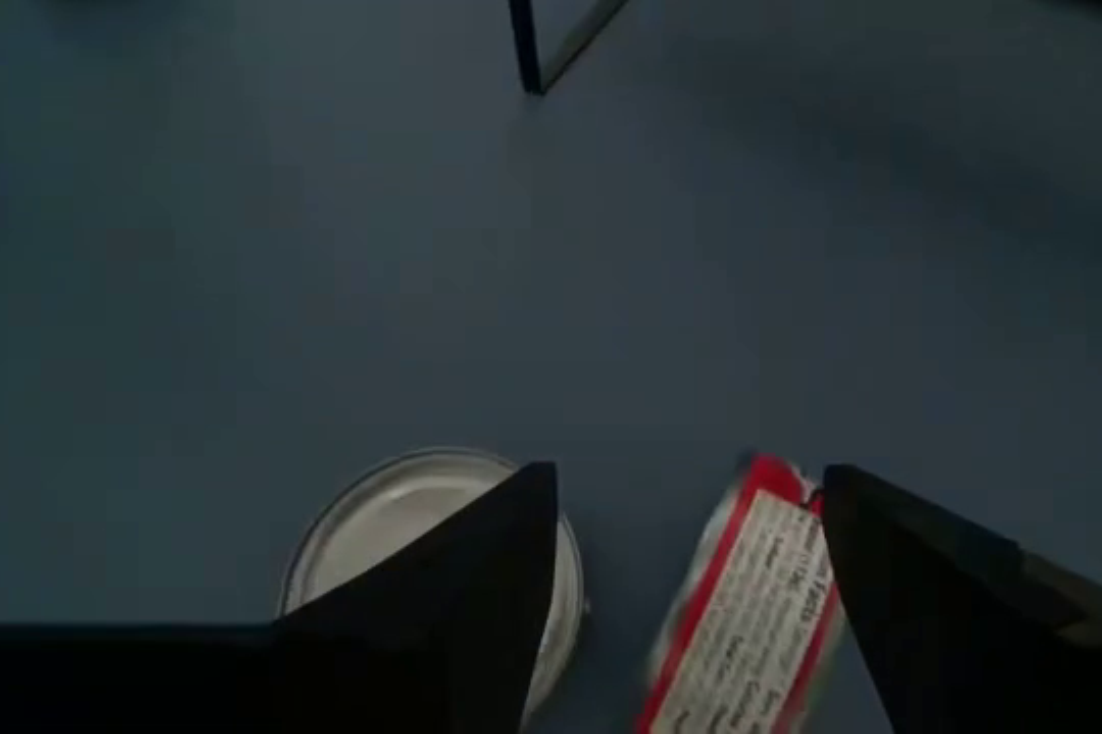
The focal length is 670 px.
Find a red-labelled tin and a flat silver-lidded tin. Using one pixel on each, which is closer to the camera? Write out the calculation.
Red-labelled tin: pixel (747, 598), depth ≈ 13.6 cm
Flat silver-lidded tin: pixel (398, 516), depth ≈ 19.9 cm
Compare the depths: 13.6 < 19.9
Answer: red-labelled tin
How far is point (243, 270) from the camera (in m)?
0.281
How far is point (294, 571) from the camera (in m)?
0.192
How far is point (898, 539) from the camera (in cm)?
8.0
